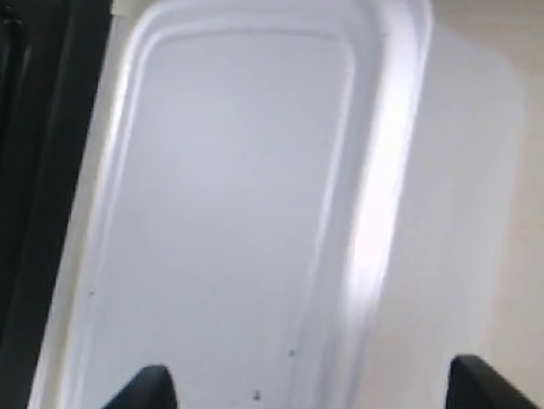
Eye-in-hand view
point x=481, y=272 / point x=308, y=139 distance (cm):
6.8
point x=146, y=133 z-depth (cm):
23.3
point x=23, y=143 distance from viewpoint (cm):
36.2
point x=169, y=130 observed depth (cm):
22.1
